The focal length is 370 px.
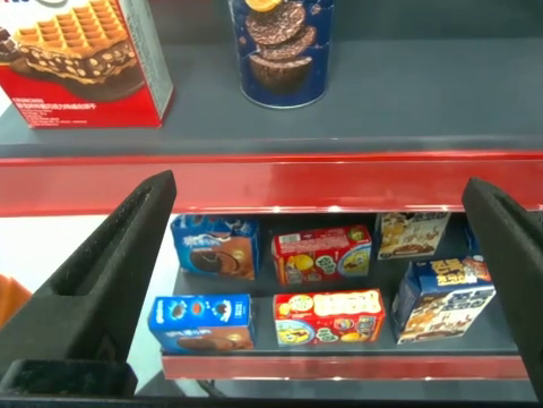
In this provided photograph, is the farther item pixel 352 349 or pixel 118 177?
pixel 352 349

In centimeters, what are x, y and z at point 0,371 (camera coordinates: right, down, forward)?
(-4.5, 2.8, 6.3)

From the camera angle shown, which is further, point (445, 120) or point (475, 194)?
point (445, 120)

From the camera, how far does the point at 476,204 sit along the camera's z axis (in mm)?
115

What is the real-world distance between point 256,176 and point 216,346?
15.69 inches

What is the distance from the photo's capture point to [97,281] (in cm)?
8.3

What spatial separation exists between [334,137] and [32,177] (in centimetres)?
20.8

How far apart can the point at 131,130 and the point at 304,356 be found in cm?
42.9

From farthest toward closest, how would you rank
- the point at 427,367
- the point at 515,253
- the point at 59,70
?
the point at 427,367 → the point at 59,70 → the point at 515,253

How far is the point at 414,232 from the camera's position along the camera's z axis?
58.8 centimetres

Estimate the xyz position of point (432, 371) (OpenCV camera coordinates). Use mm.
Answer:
(245, 253, 548)

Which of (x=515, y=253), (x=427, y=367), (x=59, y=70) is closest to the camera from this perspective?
(x=515, y=253)

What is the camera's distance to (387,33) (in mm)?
344

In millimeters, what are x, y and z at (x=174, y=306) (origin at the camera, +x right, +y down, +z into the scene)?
(-142, 151, 554)

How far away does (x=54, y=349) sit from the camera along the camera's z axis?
0.068m

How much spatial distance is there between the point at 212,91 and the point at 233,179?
3.36 inches

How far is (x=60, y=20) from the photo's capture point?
0.220 metres

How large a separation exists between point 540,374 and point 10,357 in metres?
0.110

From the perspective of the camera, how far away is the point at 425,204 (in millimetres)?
252

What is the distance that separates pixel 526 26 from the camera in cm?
33.5

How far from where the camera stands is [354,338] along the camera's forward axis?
55.4 centimetres

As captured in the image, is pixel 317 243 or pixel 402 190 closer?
pixel 402 190

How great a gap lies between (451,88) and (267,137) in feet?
0.488
